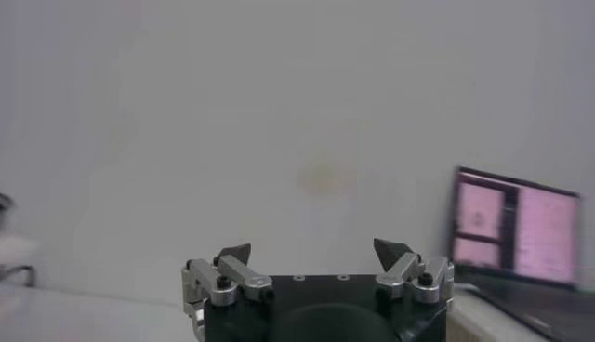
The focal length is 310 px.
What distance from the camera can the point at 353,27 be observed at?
0.698 meters

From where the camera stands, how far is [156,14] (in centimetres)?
63.0

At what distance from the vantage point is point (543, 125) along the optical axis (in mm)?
794

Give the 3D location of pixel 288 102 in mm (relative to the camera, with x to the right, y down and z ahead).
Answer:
(-25, -163, 676)

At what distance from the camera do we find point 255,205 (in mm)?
666

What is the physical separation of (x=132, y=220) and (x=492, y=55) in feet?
3.036

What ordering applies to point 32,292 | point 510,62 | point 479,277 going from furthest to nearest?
point 510,62
point 479,277
point 32,292

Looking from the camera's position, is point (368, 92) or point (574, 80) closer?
point (368, 92)

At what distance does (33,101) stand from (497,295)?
99.5 centimetres

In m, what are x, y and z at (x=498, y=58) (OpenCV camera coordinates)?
(0.502, -0.299, 0.765)

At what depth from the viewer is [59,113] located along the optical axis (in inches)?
24.19

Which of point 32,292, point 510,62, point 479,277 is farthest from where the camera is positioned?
point 510,62

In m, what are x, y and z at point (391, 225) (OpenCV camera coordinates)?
(0.218, 0.115, 0.725)

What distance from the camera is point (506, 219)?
74.8cm

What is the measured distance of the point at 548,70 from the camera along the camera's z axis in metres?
0.791

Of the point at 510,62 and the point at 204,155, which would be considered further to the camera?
the point at 510,62

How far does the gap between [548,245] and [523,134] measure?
0.287 metres

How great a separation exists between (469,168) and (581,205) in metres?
0.351

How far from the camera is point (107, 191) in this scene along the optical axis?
0.619 meters

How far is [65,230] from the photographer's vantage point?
0.603 meters

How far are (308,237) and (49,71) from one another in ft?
2.065

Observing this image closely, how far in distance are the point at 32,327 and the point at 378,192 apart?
2.243 ft

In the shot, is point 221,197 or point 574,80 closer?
point 221,197
